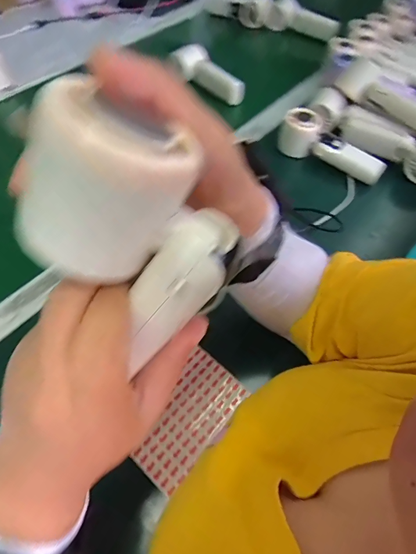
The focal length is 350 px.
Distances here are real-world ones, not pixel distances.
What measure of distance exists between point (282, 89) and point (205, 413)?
920 mm

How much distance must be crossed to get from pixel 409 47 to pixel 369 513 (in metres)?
0.880

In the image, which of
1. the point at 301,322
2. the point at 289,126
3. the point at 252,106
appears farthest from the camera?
the point at 252,106

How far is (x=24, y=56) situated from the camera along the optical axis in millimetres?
851

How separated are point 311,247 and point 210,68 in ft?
1.592

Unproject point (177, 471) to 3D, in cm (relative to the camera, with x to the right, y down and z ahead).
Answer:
(-2.8, 17.6, 31.5)

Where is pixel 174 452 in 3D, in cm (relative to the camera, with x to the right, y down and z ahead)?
(-3.1, 16.3, 32.4)

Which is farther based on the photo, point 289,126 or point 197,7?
point 197,7

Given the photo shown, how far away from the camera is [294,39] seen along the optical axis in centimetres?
85.3

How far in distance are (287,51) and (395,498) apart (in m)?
0.970

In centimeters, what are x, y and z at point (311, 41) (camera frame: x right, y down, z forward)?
(25.3, -57.5, 85.0)

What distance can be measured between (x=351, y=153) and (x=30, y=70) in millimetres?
817

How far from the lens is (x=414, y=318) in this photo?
0.227 m

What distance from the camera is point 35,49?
2.776 ft

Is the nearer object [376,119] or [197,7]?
[376,119]

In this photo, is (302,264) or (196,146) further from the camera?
(302,264)

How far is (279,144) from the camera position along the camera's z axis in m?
0.567

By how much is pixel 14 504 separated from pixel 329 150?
1.796 feet

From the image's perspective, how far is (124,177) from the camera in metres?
0.103

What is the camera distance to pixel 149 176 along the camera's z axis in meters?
0.105

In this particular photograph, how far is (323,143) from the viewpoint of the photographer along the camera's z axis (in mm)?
527

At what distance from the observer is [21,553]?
6.38 inches

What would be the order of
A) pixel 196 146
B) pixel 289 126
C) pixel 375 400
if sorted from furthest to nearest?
1. pixel 289 126
2. pixel 375 400
3. pixel 196 146
